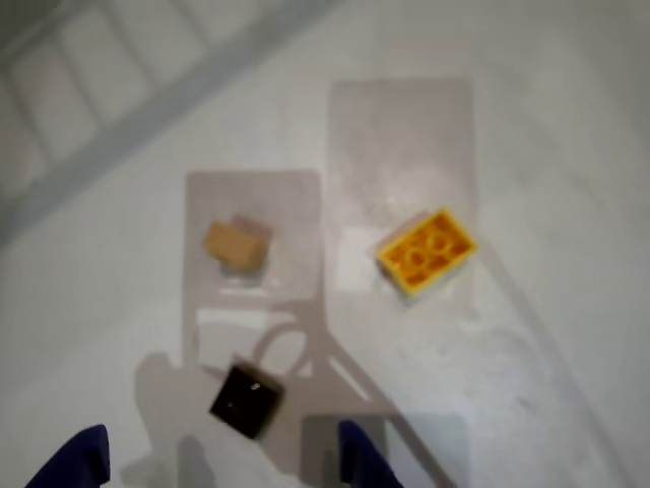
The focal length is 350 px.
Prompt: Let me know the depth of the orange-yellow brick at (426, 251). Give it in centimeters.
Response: 10.4 cm from the camera.

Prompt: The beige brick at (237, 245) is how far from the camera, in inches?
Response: It's roughly 4.1 in from the lens.

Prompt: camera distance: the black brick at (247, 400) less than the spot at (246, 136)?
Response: Yep

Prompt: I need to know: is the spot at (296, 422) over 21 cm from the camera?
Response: Nope

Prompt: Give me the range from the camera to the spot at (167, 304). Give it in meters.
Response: 0.121 m.

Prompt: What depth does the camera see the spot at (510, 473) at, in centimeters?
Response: 10.1 cm, roughly.

